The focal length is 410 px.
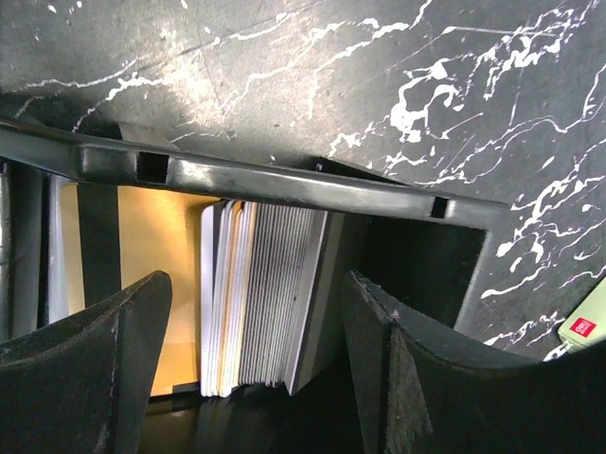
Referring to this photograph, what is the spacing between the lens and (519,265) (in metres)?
0.287

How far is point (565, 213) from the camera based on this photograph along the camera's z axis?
0.956ft

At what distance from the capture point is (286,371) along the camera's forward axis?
0.602ft

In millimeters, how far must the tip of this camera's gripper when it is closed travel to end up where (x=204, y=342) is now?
39

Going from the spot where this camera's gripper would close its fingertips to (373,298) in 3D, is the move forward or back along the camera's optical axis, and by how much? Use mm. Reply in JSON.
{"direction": "back", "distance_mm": 37}

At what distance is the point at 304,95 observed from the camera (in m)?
0.187

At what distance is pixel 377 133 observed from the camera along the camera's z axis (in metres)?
0.209

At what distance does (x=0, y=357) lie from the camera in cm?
6.7

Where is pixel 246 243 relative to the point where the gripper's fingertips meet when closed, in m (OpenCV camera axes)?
(-0.004, -0.013, 0.011)

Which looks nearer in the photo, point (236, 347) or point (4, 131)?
point (4, 131)

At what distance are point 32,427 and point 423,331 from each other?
0.242 ft

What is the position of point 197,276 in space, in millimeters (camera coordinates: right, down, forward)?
(-41, 19, 157)

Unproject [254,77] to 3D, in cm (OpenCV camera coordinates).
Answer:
(-2.1, -6.4, 17.5)

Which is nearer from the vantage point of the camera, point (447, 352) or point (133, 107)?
point (447, 352)

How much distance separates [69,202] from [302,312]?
0.098m

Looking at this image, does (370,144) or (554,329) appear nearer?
(370,144)

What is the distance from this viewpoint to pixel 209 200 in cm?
14.9

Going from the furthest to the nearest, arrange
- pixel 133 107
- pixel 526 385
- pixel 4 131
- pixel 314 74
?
1. pixel 314 74
2. pixel 133 107
3. pixel 4 131
4. pixel 526 385

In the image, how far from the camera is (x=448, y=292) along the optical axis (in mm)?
159

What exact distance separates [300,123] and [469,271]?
0.317 ft

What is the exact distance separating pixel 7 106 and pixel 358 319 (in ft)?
0.470

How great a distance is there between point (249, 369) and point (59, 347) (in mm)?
113

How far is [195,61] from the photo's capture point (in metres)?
0.164

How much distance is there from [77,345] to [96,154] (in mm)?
41

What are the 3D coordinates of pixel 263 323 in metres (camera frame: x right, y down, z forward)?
(-0.017, 0.041, 0.173)

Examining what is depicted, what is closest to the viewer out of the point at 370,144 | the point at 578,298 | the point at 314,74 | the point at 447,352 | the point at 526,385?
the point at 526,385

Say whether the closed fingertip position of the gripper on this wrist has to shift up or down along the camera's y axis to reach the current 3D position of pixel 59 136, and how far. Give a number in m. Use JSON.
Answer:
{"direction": "up", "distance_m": 0.040}
